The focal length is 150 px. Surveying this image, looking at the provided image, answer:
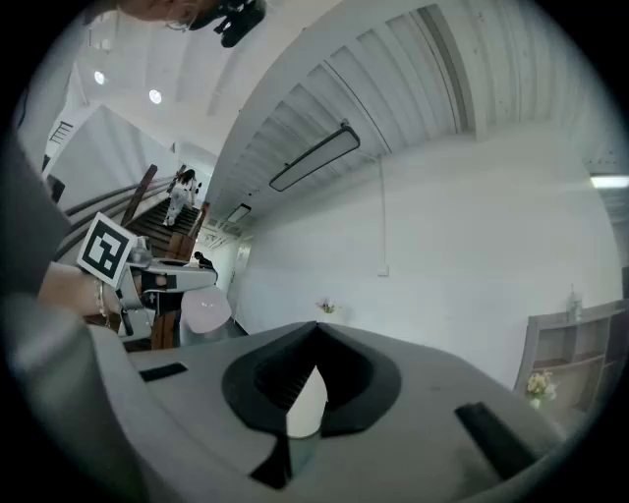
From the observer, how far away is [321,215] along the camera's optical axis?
186.8 cm

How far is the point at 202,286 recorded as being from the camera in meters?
0.180

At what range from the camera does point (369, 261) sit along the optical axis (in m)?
1.213

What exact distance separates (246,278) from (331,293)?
7.868 feet

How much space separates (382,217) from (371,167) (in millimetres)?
695

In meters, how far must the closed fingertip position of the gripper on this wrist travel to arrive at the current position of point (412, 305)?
1.068

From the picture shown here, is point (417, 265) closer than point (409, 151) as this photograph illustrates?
Yes

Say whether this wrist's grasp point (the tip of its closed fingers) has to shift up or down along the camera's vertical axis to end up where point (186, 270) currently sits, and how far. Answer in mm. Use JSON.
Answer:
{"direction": "up", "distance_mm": 23}

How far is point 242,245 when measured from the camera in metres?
4.041

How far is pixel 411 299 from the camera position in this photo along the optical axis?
0.883m

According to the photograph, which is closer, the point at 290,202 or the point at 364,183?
the point at 364,183

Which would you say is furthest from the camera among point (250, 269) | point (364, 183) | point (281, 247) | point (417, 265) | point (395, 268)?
point (250, 269)

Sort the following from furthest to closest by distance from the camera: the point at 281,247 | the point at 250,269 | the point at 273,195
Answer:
1. the point at 250,269
2. the point at 273,195
3. the point at 281,247

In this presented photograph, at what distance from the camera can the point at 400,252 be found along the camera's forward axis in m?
1.043

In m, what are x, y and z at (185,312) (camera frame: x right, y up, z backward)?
(-0.185, -0.093, -0.161)

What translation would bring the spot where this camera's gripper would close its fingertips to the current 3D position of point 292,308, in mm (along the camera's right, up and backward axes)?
(-266, -689, -1603)

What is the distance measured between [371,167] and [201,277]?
6.001ft

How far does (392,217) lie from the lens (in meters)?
1.173

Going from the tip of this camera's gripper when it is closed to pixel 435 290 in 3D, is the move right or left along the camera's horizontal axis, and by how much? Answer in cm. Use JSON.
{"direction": "right", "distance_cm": 79.5}

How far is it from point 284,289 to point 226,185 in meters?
2.202

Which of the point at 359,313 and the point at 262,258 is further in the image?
the point at 262,258

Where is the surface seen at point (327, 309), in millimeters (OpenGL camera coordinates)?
(95, -458, -1042)

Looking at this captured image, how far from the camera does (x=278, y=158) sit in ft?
5.680

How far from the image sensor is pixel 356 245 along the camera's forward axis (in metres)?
1.358

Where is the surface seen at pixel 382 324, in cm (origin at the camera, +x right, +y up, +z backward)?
(49.8, -56.4, -96.0)

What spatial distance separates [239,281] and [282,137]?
3.182 m

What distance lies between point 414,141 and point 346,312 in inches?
70.38
